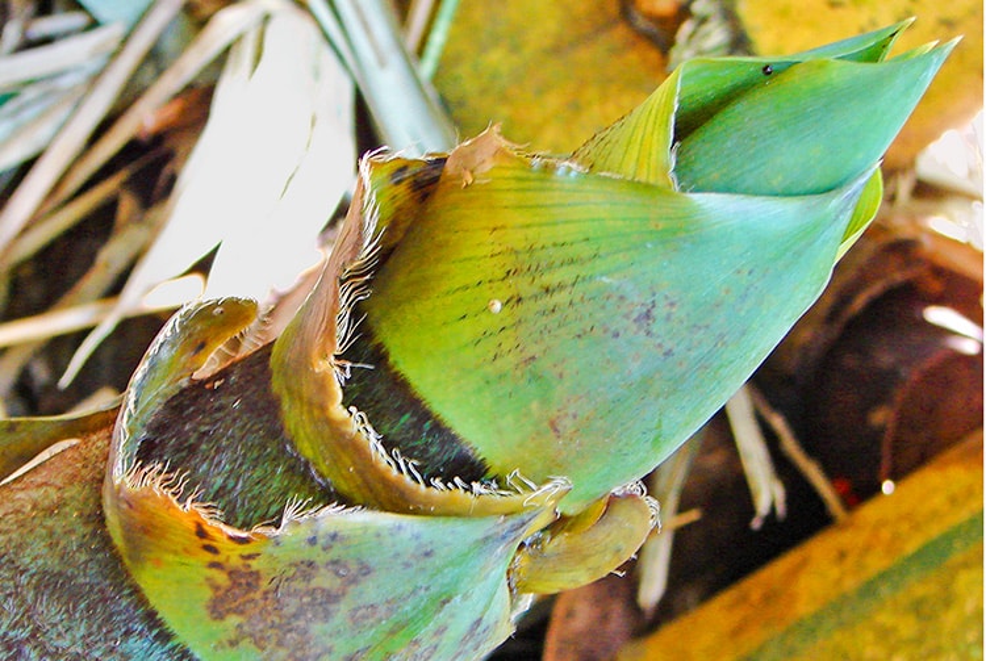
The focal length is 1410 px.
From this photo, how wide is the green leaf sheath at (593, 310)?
Approximately 2.1 in.

